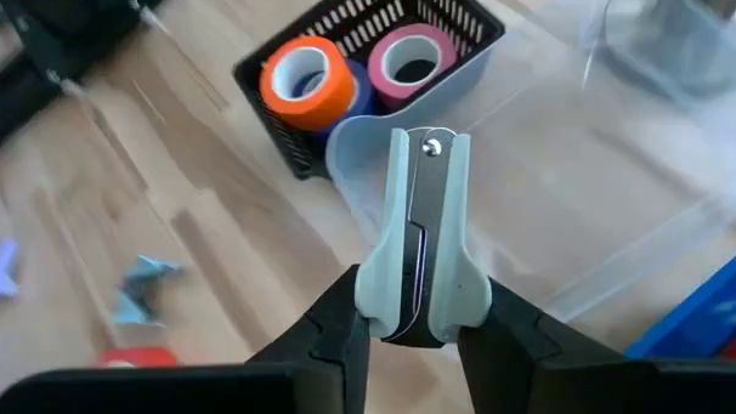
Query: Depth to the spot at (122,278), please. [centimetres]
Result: 32.7 cm
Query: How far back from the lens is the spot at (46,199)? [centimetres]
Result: 38.0 cm
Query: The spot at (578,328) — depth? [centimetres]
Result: 22.3 cm
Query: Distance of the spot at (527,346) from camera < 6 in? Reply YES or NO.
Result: YES
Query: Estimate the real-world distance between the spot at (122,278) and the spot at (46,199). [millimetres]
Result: 134 mm
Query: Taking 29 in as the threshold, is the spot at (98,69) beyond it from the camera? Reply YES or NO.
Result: NO
